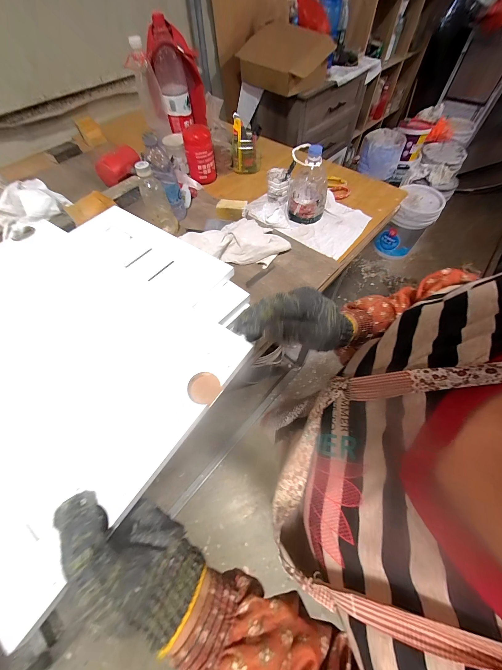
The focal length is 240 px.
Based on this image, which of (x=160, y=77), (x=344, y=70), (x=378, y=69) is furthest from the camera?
(x=378, y=69)

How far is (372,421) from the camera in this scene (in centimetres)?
21.5

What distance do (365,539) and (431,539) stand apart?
0.153 ft

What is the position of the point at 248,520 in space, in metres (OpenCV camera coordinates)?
(-0.011, 0.797, 1.025)

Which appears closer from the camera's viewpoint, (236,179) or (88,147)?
(236,179)

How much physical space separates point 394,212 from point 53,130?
131.9cm

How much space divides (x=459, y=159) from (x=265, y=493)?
9.250 ft

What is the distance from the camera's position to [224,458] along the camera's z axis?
3.720 ft

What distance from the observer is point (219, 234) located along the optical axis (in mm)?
566

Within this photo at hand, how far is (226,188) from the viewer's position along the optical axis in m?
0.766

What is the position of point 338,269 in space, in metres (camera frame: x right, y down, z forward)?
(0.216, -0.163, 0.593)

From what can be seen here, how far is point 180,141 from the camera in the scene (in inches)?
30.41

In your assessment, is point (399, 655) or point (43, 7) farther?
point (43, 7)

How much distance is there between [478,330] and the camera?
0.184m

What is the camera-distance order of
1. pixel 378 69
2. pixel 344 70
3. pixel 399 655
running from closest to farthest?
pixel 399 655, pixel 344 70, pixel 378 69

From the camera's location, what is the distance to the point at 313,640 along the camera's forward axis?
19.8 centimetres

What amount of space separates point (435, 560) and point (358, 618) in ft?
0.244

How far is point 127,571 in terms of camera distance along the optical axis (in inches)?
6.72

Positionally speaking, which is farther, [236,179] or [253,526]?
[253,526]

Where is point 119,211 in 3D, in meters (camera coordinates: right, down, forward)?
(-0.235, -0.220, 0.425)

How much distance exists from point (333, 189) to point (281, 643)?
93.2 cm

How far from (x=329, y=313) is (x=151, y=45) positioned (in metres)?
1.034

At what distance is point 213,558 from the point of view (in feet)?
3.091
